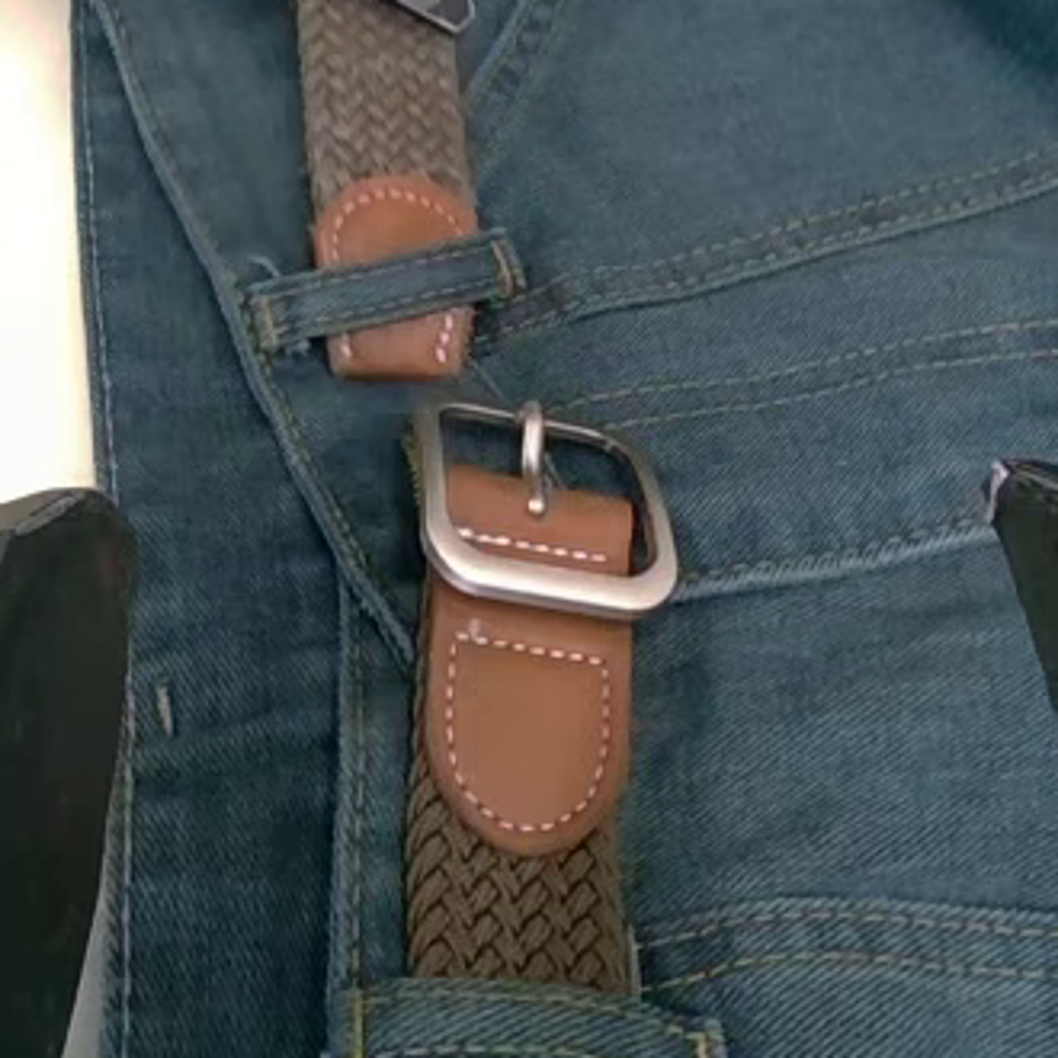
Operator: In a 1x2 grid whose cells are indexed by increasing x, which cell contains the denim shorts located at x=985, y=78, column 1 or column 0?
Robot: column 1
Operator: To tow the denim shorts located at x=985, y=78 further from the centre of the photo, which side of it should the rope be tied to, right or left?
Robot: right
